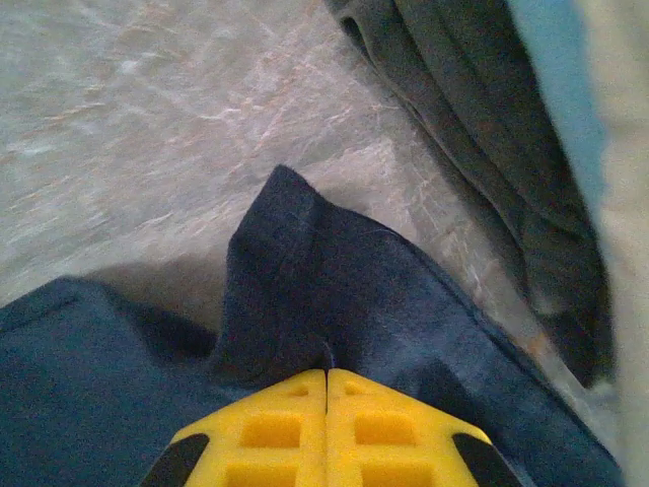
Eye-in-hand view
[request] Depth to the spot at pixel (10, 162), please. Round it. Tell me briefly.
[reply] Close to 13 cm.
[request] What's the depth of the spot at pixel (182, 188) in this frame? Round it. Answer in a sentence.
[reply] The depth is 13 cm.
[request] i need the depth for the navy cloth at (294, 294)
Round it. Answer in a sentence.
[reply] I'd estimate 13 cm.
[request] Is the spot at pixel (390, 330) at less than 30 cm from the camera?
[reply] Yes
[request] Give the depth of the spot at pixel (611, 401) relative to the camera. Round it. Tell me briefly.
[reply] 14 cm or so.
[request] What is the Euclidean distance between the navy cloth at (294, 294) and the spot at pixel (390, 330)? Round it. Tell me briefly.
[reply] ~3 cm
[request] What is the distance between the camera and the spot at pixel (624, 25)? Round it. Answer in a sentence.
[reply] I'd estimate 7 cm.
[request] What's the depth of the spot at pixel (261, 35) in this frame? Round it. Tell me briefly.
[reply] About 13 cm.
